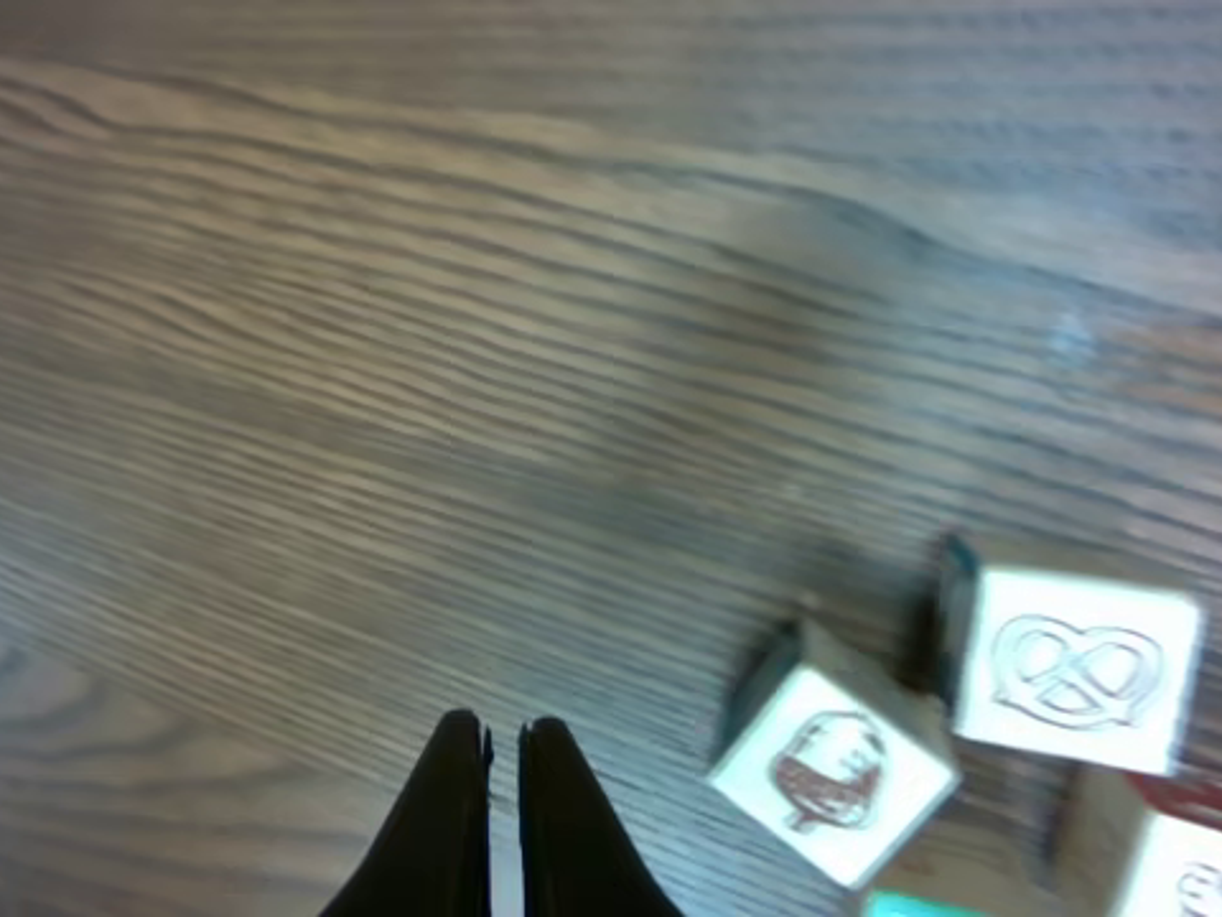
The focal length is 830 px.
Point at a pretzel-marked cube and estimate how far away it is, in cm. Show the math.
Position in the image: (1065, 666)
Edges: (1042, 752), (1078, 572)
Apparent size = sqrt((1078 - 1042)^2 + (752 - 572)^2) = 184 px
Physical size: about 3.0 cm
Distance from the camera = focal length * physical size / apparent size = 830 * 3.0 / 184 = 13.5 cm
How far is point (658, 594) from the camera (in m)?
0.177
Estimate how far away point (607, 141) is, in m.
0.171
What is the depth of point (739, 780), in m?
0.145
